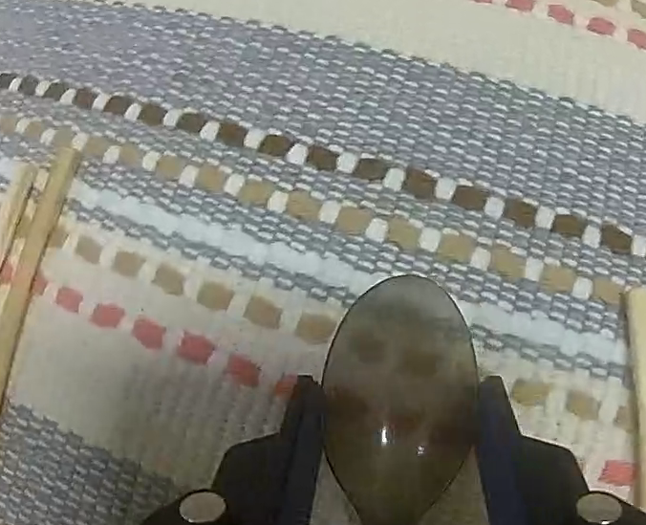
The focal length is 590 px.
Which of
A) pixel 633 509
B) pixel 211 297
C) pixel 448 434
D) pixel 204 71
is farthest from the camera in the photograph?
pixel 204 71

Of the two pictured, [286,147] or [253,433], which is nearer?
[253,433]

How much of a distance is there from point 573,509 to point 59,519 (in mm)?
121

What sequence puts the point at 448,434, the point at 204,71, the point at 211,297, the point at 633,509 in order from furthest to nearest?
the point at 204,71
the point at 211,297
the point at 448,434
the point at 633,509

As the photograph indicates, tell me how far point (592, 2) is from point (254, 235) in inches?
4.96

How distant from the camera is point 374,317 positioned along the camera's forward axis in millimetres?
127

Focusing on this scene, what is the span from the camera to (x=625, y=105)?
5.75 inches

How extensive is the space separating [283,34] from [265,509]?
5.20 inches

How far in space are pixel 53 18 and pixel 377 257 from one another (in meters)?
0.145

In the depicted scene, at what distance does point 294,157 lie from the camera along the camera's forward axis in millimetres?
151

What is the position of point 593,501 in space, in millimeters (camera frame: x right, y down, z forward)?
(40, 37, 78)

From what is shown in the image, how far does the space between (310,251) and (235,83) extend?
0.183 feet

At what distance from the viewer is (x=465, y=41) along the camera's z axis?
158mm

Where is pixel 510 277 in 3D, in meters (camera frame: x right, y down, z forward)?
(0.045, 0.004, 0.135)

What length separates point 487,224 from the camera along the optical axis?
0.460 feet

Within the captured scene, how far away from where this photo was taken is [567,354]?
0.420 feet

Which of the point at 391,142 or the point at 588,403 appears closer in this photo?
the point at 588,403

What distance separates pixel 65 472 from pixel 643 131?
17.9 centimetres

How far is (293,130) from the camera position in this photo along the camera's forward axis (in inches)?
6.07

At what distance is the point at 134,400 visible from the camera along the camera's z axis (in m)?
0.137

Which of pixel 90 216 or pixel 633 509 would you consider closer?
pixel 633 509

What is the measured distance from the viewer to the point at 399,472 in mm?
114

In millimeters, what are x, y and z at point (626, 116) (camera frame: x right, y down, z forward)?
(84, -41, 145)
